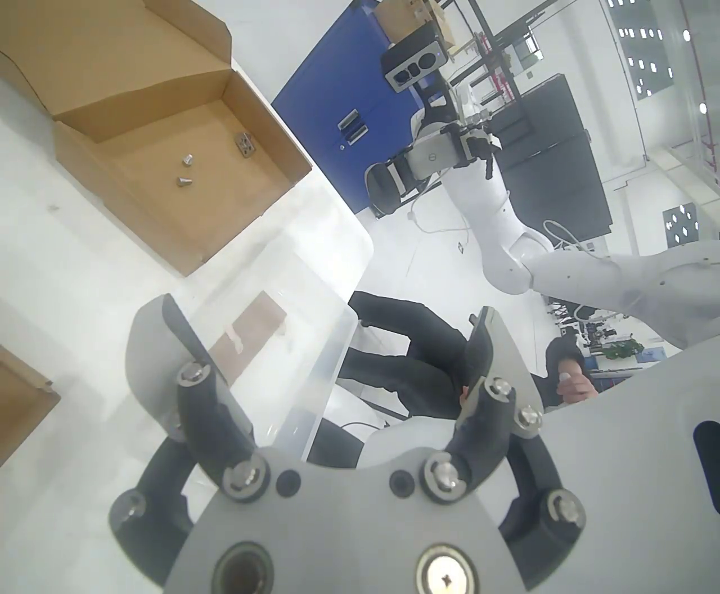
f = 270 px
Estimate how far from the lens point (610, 170) is. In feet, please. Roughly is fine.
around 14 feet
I'm wondering how far point (116, 458) is from point (406, 386). In feet, please. Roughly is fine.
around 3 feet
What depth does the camera see point (406, 386) at (feet)? Roughly is fine.
around 4 feet
I'd like the distance from the camera to point (507, 19). In feet, please. Roughly is fine.
around 11 feet
